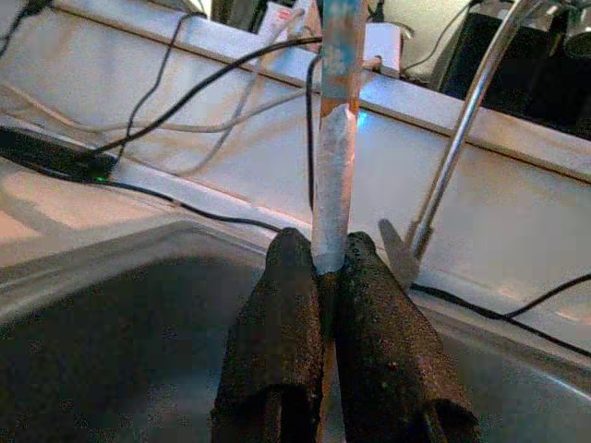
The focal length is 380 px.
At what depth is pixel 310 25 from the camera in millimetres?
453

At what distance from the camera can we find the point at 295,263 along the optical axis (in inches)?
3.11

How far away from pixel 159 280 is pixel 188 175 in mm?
210

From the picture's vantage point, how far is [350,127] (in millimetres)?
81

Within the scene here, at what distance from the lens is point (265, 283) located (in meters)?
0.074

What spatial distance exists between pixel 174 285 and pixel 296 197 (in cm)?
20.1

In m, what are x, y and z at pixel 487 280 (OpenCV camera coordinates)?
(0.244, 0.080, 0.467)

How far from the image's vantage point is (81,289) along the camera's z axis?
236mm

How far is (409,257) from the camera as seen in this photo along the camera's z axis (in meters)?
0.381

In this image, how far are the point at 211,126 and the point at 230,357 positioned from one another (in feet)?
1.299

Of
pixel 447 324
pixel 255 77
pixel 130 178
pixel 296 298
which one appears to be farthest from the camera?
pixel 130 178

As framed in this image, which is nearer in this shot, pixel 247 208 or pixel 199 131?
pixel 199 131

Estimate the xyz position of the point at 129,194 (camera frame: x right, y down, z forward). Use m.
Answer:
(-0.211, -0.029, 0.475)

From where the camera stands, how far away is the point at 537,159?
41.4 centimetres

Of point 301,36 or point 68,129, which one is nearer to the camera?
point 301,36

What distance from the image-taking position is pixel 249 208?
489mm

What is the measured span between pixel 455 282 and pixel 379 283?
44.3 centimetres
